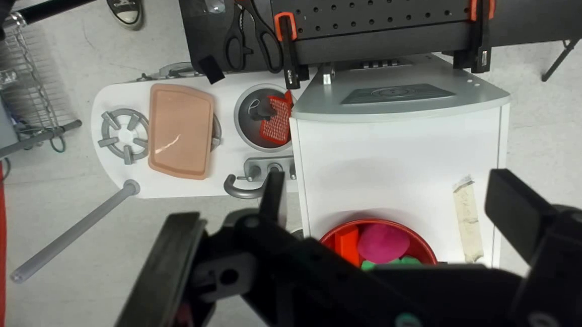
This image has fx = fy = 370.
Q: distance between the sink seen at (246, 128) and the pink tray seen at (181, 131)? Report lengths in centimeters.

15.0 centimeters.

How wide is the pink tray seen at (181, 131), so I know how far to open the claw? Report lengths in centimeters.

15.6 centimeters.

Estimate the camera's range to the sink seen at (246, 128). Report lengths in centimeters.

88.3 centimeters.

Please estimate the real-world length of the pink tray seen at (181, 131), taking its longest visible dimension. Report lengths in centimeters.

22.7 centimeters.

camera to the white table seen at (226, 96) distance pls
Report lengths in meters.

0.851 meters.

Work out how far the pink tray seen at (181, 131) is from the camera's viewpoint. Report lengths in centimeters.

86.3 centimeters.

